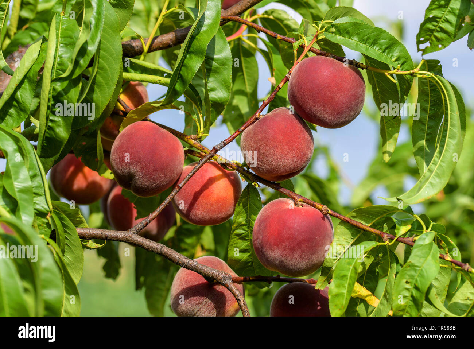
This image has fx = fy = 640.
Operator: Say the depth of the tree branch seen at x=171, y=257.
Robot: 21.7 inches
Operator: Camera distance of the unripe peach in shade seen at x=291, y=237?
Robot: 22.9 inches
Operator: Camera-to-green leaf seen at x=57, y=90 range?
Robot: 20.2 inches
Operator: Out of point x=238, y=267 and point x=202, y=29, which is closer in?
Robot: point x=202, y=29
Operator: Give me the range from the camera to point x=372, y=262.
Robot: 23.1 inches
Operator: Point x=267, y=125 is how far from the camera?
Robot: 23.7 inches
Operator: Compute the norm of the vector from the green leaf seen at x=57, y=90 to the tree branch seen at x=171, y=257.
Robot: 6.6 inches
